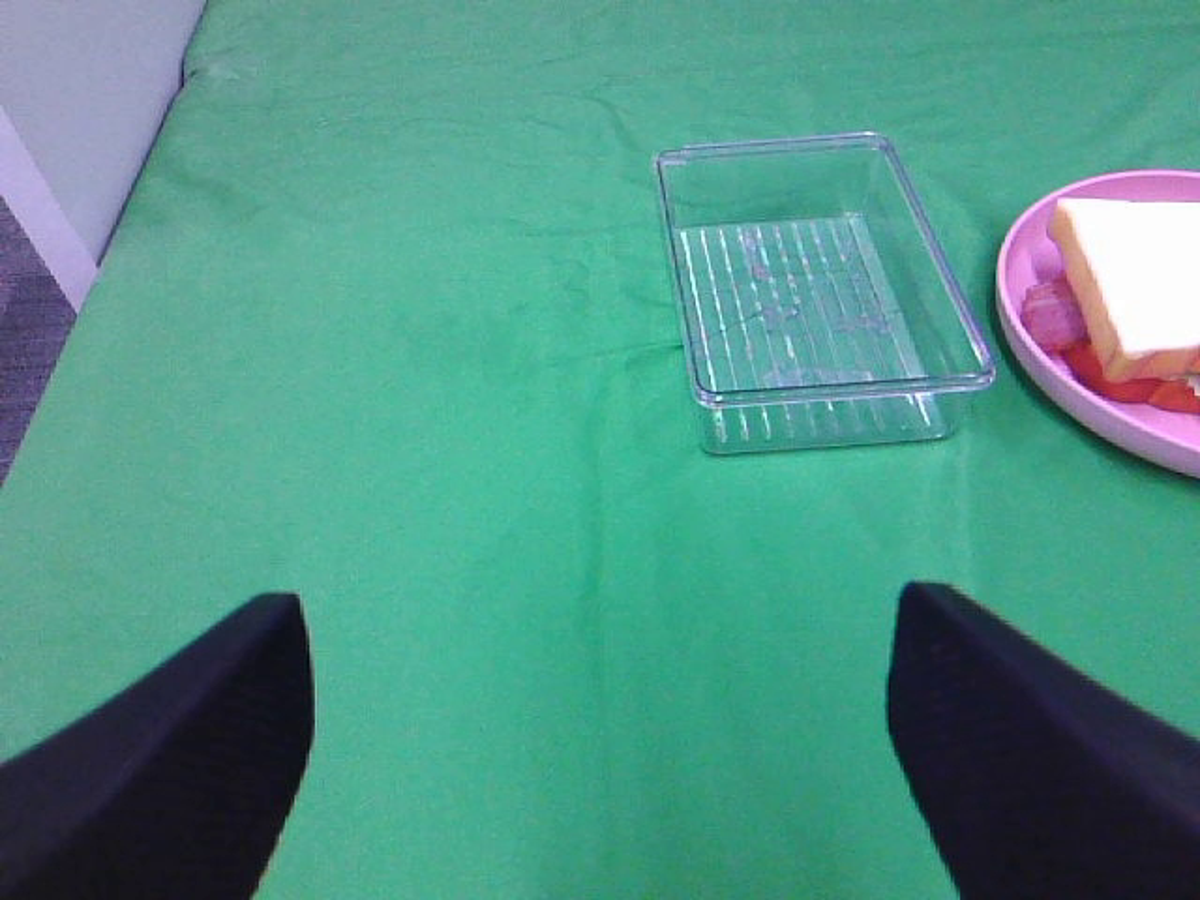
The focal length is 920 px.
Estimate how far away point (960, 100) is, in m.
0.636
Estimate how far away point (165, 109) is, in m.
0.660
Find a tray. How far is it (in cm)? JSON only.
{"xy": [818, 285], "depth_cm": 52.0}
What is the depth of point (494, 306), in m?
0.517
